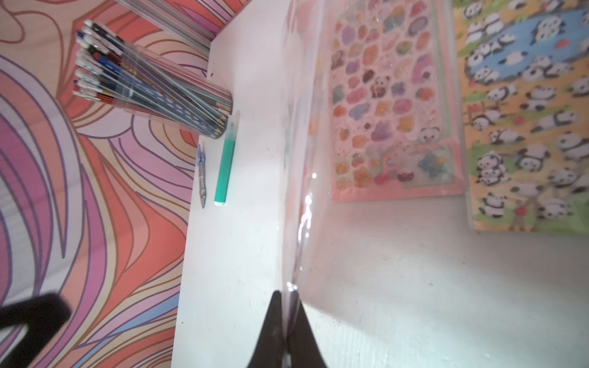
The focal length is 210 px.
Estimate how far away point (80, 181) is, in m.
0.346
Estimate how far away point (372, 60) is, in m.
0.183
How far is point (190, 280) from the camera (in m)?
0.369
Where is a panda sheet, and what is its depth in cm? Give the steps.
Position in the image: (395, 113)
Endpoints: (332, 101), (458, 97)
Size in pixels = √((458 − 332)² + (101 − 97)²) = 126 px
True size ≈ 9.9 cm
Depth = focal length × true size / size in pixels = 210 × 9.9 / 126 = 16.5 cm
